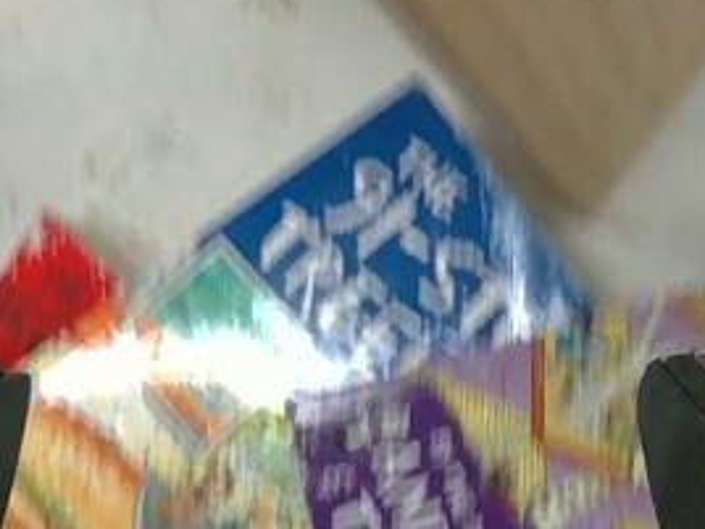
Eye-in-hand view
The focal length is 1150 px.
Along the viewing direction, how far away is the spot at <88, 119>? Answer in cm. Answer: Around 37.7 centimetres.
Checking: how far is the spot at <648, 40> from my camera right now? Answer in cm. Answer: Looks like 26.1 centimetres.
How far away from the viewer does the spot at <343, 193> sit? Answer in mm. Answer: Looks like 283 millimetres.
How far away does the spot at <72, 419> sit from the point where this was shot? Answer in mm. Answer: That's 287 millimetres.
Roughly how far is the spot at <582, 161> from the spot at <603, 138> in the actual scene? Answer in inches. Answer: Best guess: 0.3 inches.
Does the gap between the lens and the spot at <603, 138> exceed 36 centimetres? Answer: No
